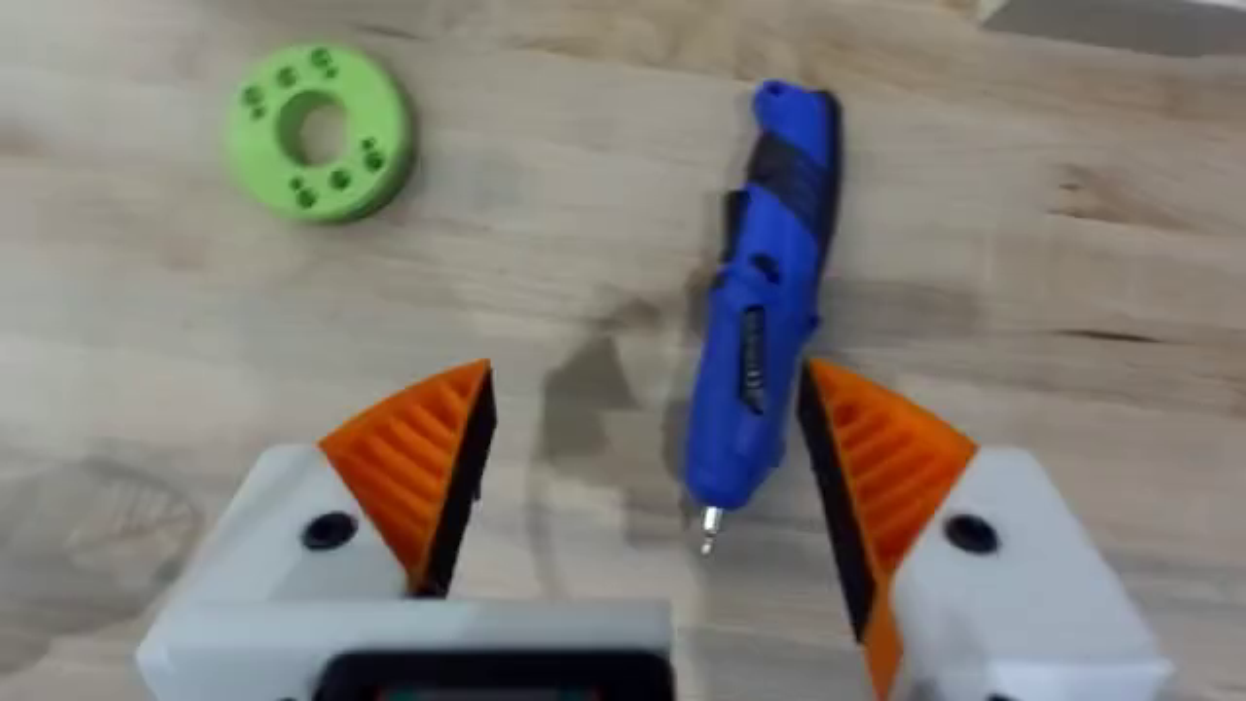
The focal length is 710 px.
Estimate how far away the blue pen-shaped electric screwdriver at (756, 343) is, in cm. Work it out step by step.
True size ≈ 19.9 cm
Edges: (727, 508), (802, 90)
Size in the image = √((802 − 727)² + (508 − 90)²) = 425 px
Distance from the camera = focal length × true size / size in the image = 710 × 19.9 / 425 = 33.2 cm
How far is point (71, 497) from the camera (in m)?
0.37
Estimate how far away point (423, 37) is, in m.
0.37
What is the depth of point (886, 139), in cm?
36.7
